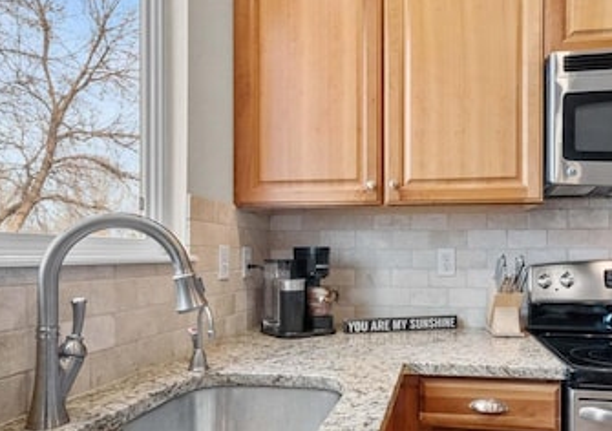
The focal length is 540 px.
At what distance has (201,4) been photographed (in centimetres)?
187

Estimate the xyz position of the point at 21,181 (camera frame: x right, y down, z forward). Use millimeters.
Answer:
(-563, -60, 1194)

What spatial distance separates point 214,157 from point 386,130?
23.1 inches

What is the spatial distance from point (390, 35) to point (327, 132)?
0.39 metres

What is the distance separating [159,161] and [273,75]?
1.84 feet

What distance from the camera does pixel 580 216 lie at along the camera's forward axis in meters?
1.93

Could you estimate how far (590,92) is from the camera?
63.1 inches

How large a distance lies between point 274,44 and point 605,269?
144 cm

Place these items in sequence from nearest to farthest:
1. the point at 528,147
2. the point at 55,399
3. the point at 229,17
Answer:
the point at 55,399 < the point at 528,147 < the point at 229,17

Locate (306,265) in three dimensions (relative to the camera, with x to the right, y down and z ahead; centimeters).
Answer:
(1, 19, 204)

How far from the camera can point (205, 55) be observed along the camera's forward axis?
1.88 m

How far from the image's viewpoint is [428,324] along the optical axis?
198 centimetres

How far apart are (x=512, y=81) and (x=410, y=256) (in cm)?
76

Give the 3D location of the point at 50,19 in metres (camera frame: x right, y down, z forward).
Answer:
(-0.54, -0.41, 1.31)

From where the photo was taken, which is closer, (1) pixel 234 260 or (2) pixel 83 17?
(2) pixel 83 17

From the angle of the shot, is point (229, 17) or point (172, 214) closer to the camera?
point (172, 214)

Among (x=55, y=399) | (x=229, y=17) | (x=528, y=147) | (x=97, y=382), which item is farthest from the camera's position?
(x=229, y=17)

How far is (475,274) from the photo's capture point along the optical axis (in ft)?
6.64

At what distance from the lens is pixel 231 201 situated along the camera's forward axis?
2.00m

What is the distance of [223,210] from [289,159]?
0.29 meters

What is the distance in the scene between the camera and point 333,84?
6.35ft

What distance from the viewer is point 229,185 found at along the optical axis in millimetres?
2002
